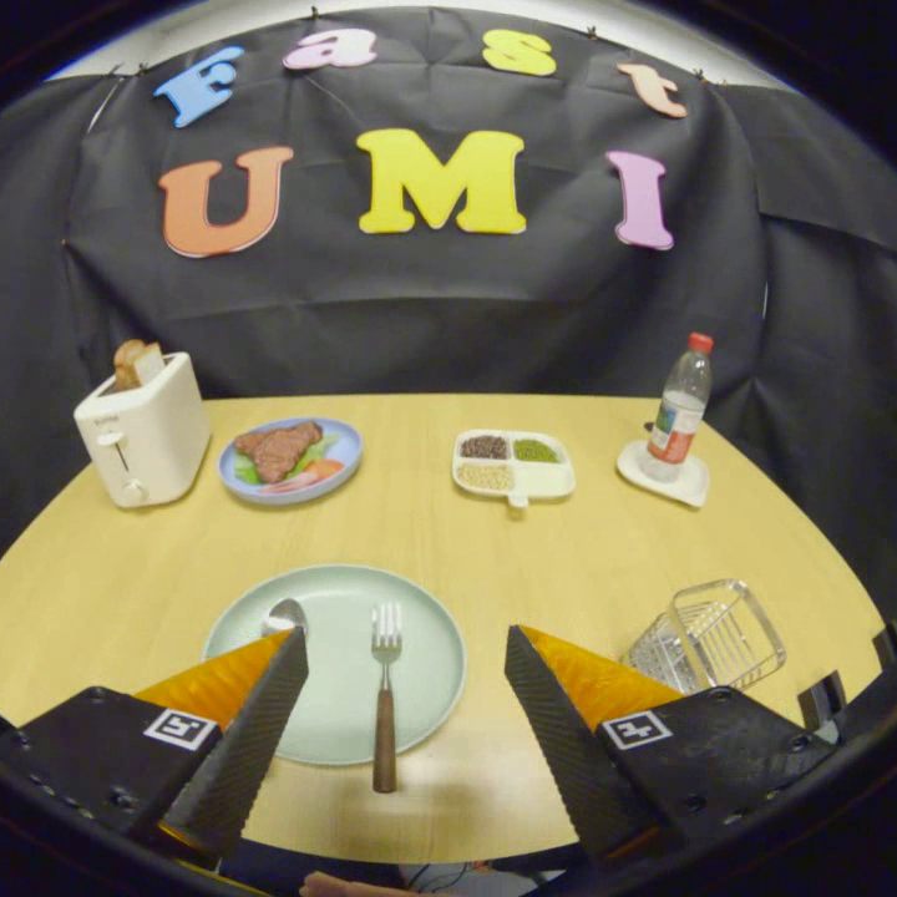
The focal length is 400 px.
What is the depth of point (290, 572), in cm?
33.0
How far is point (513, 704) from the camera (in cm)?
23.9
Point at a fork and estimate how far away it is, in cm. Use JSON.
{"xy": [384, 698], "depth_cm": 24.3}
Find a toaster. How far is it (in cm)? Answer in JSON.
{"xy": [141, 431], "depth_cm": 37.1}
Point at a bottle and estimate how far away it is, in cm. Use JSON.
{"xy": [680, 409], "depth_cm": 43.5}
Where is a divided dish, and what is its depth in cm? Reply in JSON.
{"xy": [512, 469], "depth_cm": 50.2}
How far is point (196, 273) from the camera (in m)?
0.684
